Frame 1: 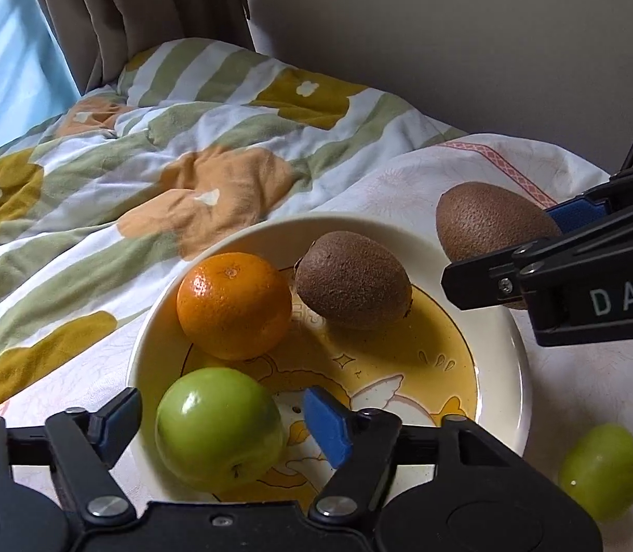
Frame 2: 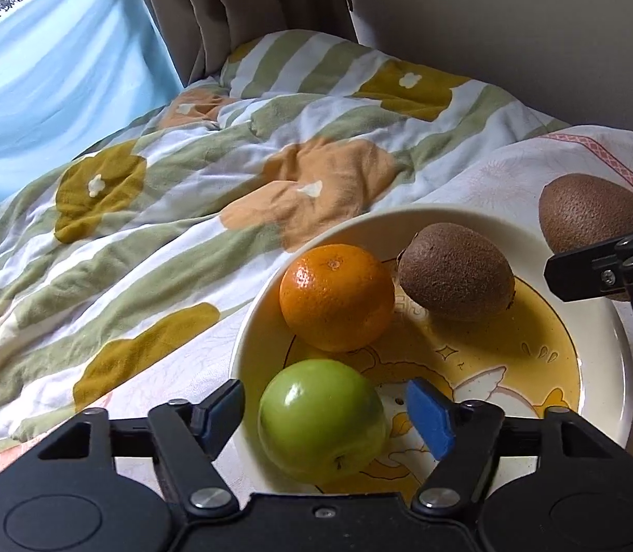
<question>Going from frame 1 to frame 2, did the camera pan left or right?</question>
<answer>left</answer>
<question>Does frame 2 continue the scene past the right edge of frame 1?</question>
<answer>no</answer>
